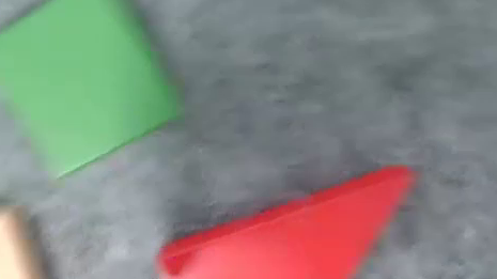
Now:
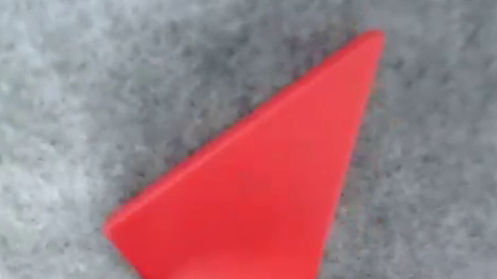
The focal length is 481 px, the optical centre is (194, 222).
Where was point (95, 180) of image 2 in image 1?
[271, 168]
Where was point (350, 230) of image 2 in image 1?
[477, 237]
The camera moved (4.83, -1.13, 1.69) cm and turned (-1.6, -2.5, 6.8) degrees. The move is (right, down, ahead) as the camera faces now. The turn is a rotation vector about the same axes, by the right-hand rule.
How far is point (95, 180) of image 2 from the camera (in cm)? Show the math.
Match in image 1: (271, 168)
Lens distortion: small
With the camera's turn undone = (271, 168) rotated by (1.6, 2.5, -6.8) degrees = (285, 144)
Disparity in x = 285 − 95 = 190 px
Pixels from centre = 285 − 194 = 91 px
Depth = (focal length × move right − pixels from centre × move ahead) / disparity = (481 × 4.83 − 91 × 1.69) / 190 = (2323.23 − 153.79) / 190 = 2169.44 / 190 = 11.4 cm
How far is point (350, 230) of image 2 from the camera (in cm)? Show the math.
Match in image 1: (477, 237)
Lens distortion: small
With the camera's turn undone = (477, 237) rotated by (1.6, 2.5, -6.8) degrees = (505, 188)
Disparity in x = 505 − 350 = 155 px
Pixels from centre = 505 − 194 = 311 px
Depth = (focal length × move right − pixels from centre × move ahead) / disparity = (481 × 4.83 − 311 × 1.69) / 155 = (2323.23 − 525.59) / 155 = 1797.64 / 155 = 11.6 cm
